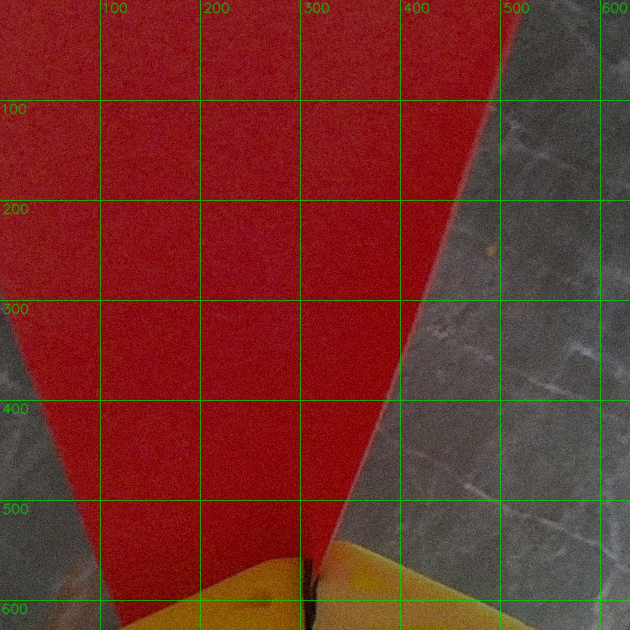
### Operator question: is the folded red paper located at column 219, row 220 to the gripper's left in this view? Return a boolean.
True

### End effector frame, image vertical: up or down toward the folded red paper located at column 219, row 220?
Up.

